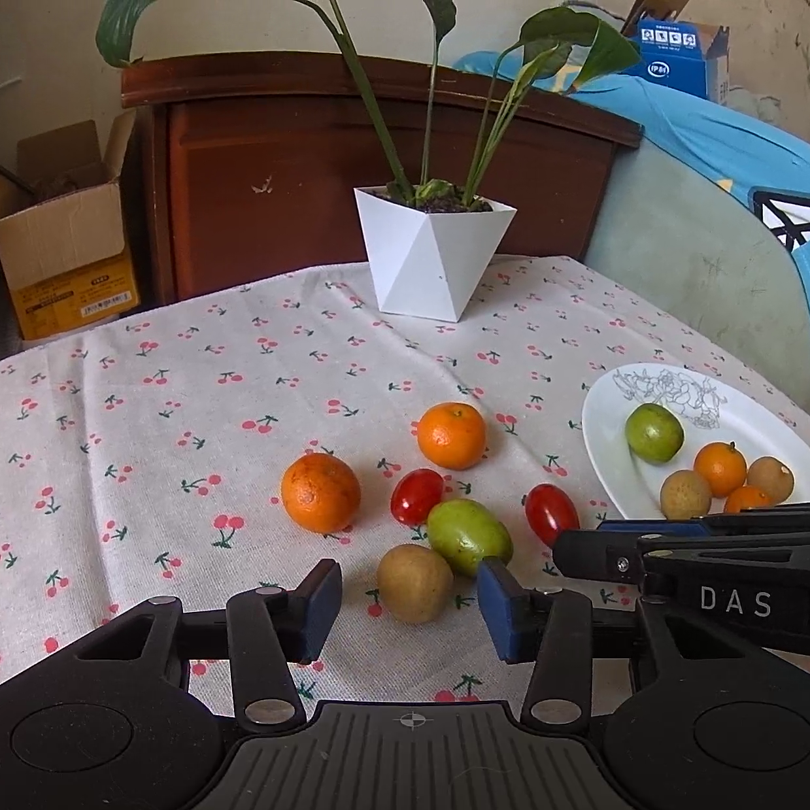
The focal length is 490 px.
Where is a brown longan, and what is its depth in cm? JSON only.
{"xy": [415, 582], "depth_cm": 15.8}
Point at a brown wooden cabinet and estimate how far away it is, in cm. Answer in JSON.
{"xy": [348, 164], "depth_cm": 31.3}
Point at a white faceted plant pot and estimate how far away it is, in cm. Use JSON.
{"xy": [433, 262], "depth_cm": 30.4}
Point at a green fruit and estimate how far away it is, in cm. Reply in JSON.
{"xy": [469, 537], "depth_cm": 17.4}
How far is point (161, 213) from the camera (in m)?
0.270
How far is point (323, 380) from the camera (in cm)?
26.9
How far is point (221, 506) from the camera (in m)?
0.192
